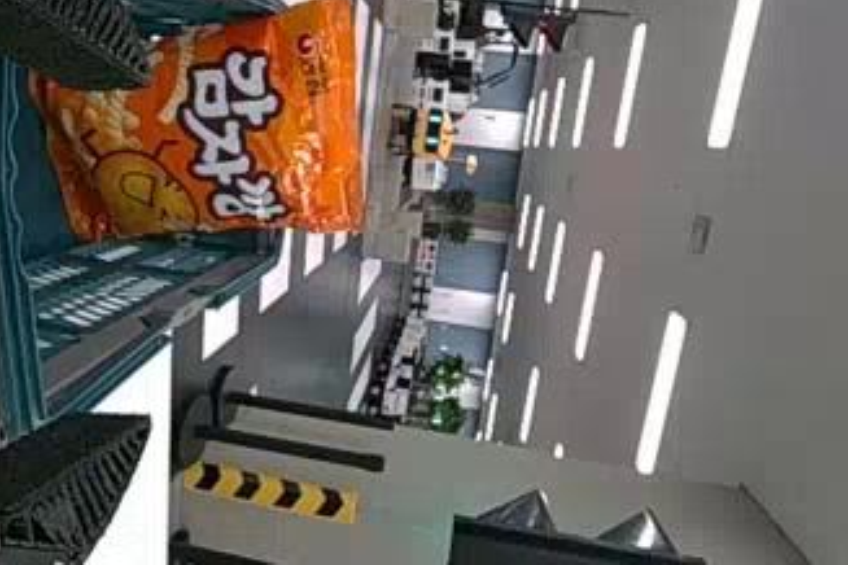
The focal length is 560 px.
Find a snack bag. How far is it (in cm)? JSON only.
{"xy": [216, 151], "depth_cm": 38.1}
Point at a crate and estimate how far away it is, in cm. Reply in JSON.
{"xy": [14, 322], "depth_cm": 18.9}
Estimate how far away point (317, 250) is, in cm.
450.3
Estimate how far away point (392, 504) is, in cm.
246.9
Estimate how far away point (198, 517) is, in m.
2.542
